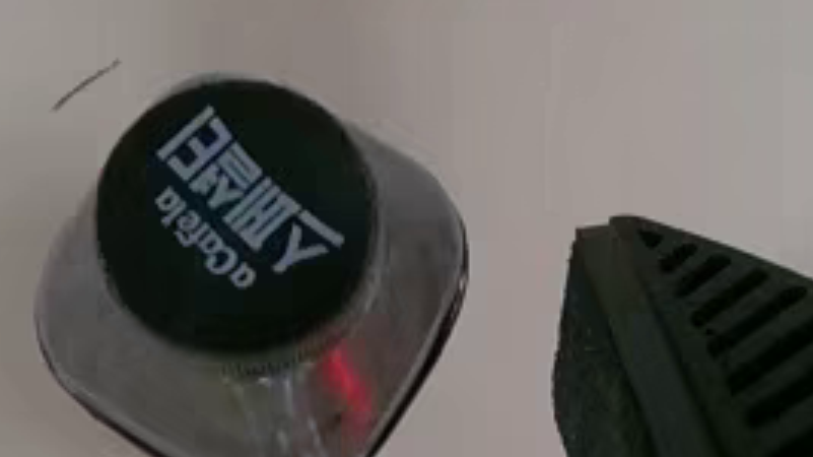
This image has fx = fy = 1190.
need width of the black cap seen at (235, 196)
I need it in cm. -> Roughly 3.5 cm.
